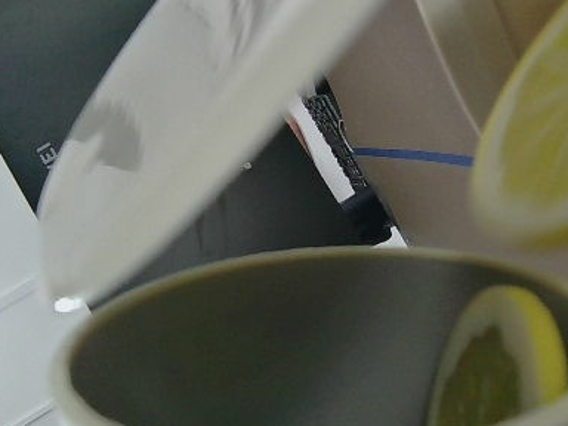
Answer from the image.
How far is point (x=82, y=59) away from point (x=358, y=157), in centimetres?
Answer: 36.8 cm
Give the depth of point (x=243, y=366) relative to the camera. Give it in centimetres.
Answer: 14.1 cm
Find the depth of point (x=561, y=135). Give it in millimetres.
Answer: 177 mm
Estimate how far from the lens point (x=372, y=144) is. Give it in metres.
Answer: 0.703 m
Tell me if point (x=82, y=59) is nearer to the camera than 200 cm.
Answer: Yes
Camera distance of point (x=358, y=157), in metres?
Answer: 0.766 m
